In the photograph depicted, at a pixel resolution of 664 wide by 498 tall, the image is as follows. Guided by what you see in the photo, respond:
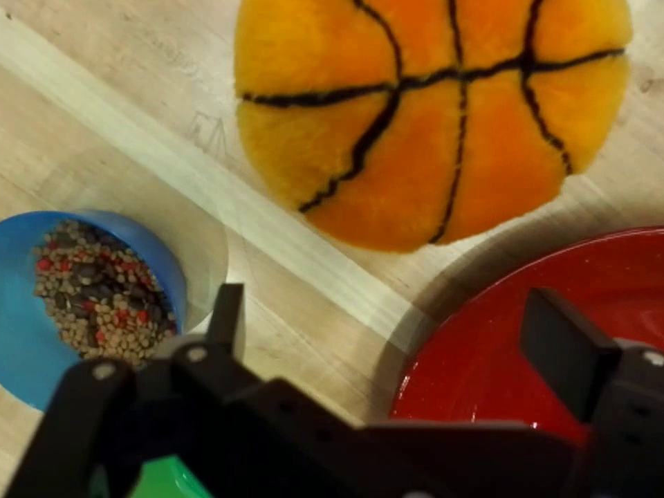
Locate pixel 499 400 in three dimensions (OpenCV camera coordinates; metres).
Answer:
(0.095, 0.086, 0.297)

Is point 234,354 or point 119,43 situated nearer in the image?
point 234,354

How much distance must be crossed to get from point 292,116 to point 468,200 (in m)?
0.064

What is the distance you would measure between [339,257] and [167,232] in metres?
0.099

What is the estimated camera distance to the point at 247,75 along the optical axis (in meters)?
0.172

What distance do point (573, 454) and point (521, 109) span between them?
0.103 m

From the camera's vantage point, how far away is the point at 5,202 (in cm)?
28.1

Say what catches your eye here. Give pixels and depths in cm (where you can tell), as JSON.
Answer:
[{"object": "blue bowl", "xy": [4, 308], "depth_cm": 27.7}, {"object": "green bowl", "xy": [171, 481]}]

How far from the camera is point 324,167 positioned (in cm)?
16.6

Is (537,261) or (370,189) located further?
(537,261)

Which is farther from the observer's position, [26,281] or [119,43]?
[26,281]

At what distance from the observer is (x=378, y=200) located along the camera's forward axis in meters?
0.171

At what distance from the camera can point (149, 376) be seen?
0.361ft

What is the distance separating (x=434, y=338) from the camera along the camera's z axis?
26.7cm

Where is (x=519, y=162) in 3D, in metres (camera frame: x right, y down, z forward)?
(0.058, -0.027, 0.165)

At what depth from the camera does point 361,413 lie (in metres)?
0.312

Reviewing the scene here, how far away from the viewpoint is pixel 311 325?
29.5 centimetres

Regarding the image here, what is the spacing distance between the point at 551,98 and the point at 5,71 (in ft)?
0.865
